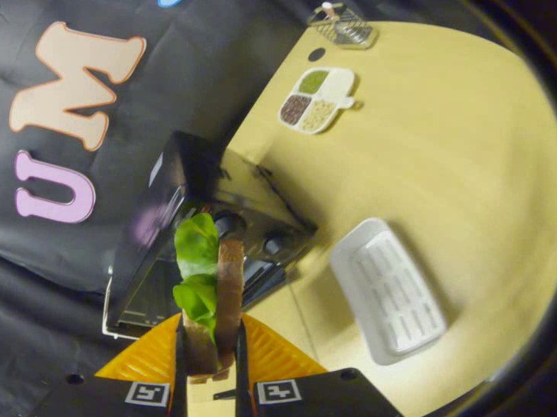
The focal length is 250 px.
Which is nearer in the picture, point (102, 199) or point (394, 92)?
point (394, 92)

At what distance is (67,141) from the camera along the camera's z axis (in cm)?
49.4

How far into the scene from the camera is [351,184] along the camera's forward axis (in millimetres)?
330

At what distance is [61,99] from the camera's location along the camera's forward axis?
0.411 m

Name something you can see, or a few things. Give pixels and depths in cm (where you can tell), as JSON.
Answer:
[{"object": "white ribbed tray", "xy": [390, 291], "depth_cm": 23.5}, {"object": "toaster oven", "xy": [249, 221], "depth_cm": 25.0}, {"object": "pale yellow tabletop", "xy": [443, 160]}, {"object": "small wire basket", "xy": [343, 27]}]

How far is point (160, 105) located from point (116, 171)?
263 mm

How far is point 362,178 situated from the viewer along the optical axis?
31.9 cm

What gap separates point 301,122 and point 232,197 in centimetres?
27.0

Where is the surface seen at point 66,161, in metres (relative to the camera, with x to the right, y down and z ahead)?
(-0.600, -0.172, 0.526)

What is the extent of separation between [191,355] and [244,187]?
0.224 m

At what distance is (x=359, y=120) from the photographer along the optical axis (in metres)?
0.344

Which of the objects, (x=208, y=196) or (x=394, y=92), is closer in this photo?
(x=208, y=196)

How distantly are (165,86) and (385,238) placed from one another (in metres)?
0.628

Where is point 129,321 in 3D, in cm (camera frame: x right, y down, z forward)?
(-23.8, 22.4, 32.8)

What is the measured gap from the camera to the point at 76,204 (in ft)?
2.053

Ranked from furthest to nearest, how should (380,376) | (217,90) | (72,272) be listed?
1. (72,272)
2. (217,90)
3. (380,376)

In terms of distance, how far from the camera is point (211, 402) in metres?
0.334

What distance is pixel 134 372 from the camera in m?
0.064
